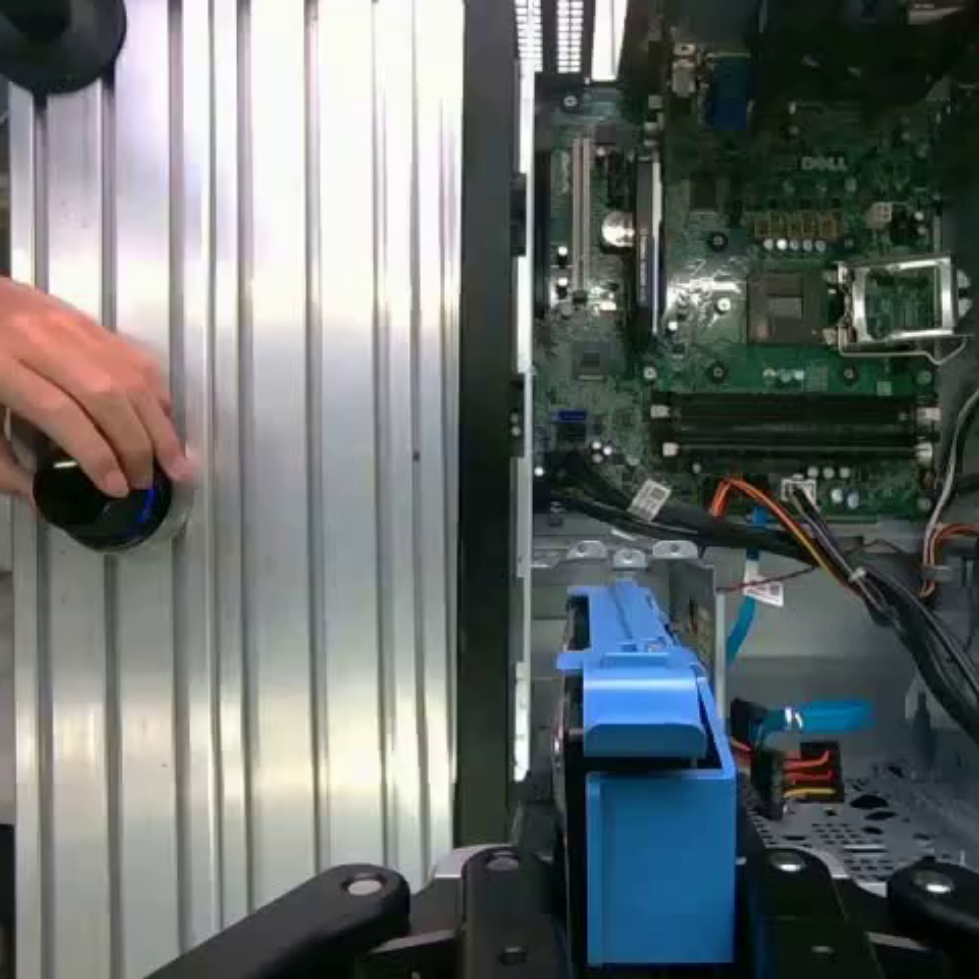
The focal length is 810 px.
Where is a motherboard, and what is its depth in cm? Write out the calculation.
Pixel: (739, 321)
Edge pixels: (709, 493), (760, 111)
Span in pixels = sqrt((760 - 709)**2 + (493 - 111)**2) = 385 px
Real span ~ 22.8 cm
Depth = focal length * real span / span in pixels = 810 * 22.8 / 385 = 48.0 cm
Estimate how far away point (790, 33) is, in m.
0.408
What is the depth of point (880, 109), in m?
0.472
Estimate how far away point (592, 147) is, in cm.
46.8
